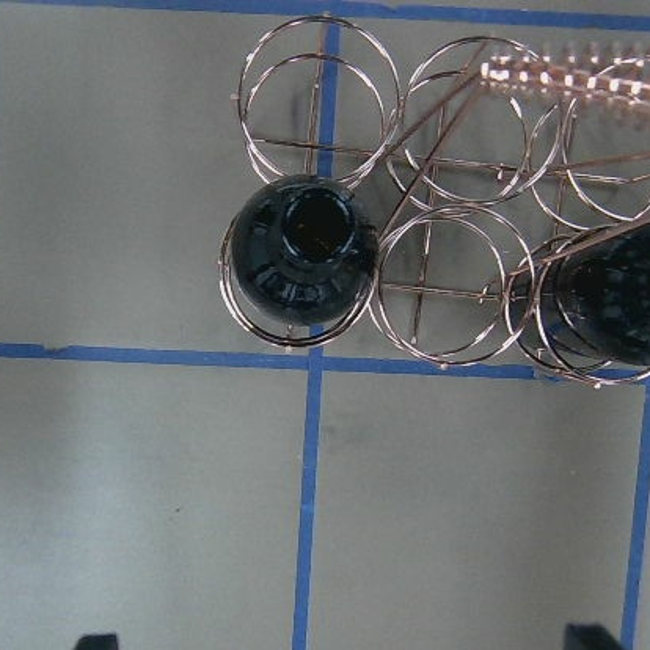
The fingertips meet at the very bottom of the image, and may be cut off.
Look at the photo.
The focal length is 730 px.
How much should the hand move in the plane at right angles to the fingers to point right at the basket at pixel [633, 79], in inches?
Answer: right: 3.0 in / up: 5.2 in
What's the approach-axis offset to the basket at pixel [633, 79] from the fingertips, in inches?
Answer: 1.3 in
